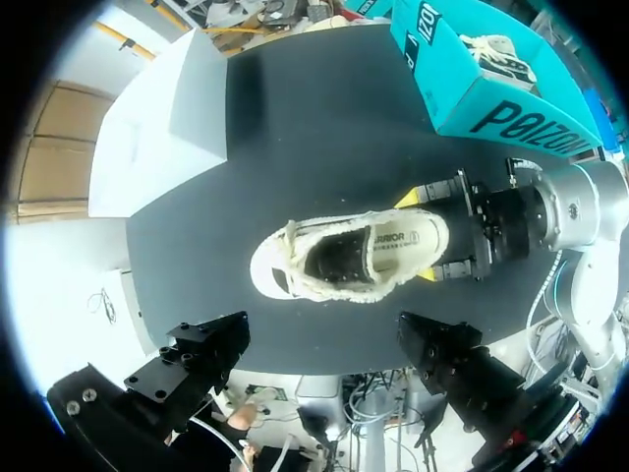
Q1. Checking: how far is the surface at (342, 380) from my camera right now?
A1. From where the picture was taken, the surface at (342, 380) is about 90.0 cm away.

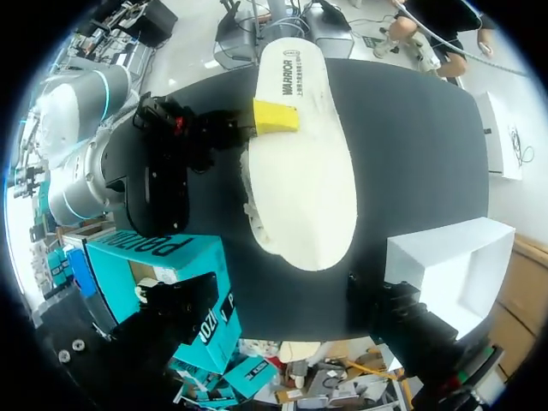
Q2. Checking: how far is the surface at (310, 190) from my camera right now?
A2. From where the picture was taken, the surface at (310, 190) is about 13.2 cm away.

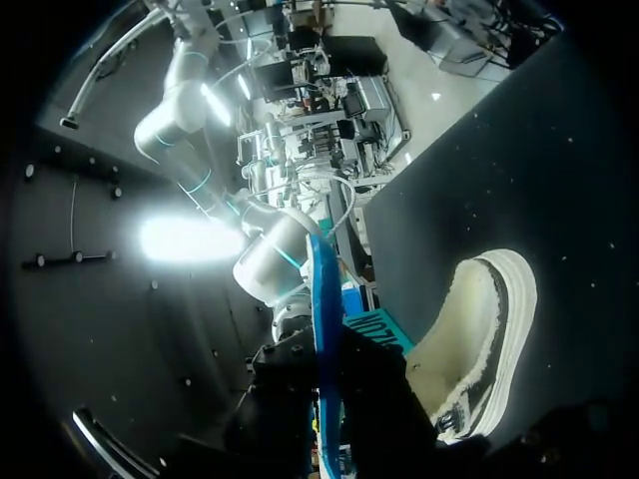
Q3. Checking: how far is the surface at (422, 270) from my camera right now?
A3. From where the picture was taken, the surface at (422, 270) is about 32.8 cm away.

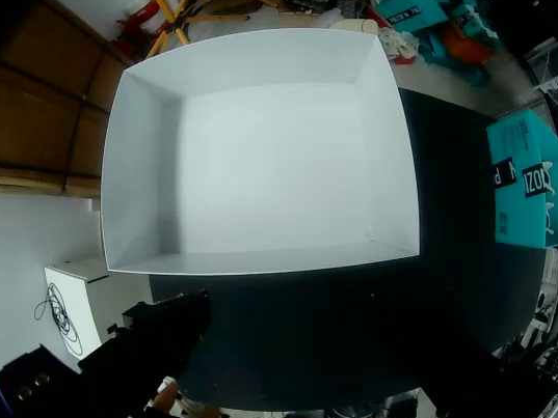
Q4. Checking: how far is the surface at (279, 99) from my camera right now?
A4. From where the picture was taken, the surface at (279, 99) is about 34.9 cm away.

